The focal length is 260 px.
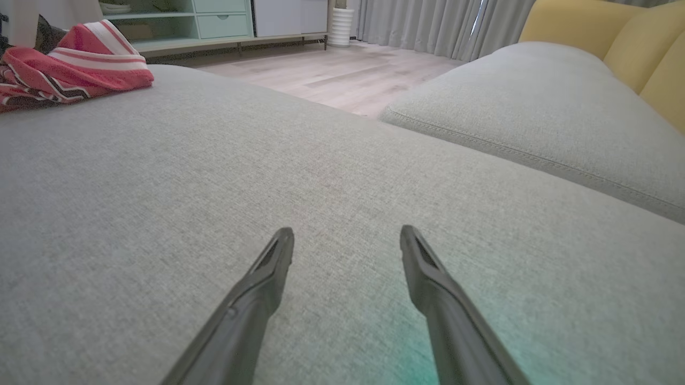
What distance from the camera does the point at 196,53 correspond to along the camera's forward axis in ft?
6.915

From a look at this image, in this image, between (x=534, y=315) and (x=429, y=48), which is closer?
(x=534, y=315)

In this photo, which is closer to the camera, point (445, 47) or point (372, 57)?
point (372, 57)

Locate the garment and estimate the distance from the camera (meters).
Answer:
(74, 64), 0.253 meters

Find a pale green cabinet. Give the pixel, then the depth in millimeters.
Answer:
(214, 21), 1788 millimeters

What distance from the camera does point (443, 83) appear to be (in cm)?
54.7

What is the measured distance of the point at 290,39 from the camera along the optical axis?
2.796 meters

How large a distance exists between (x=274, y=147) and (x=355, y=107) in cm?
137.6

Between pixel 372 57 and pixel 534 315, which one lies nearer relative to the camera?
pixel 534 315

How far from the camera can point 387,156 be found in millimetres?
211

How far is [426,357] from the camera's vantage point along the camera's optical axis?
0.094 metres

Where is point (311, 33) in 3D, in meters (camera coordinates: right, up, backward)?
(-0.304, 1.741, -2.511)

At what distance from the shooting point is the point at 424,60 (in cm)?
279.7

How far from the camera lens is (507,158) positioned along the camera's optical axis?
0.387m

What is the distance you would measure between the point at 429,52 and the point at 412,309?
3806mm

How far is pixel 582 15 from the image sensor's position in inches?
67.91

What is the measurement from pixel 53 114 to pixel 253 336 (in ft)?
1.069

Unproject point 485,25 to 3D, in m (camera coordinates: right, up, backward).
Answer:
(1.536, 2.022, -2.757)

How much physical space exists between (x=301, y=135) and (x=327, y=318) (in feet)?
0.554
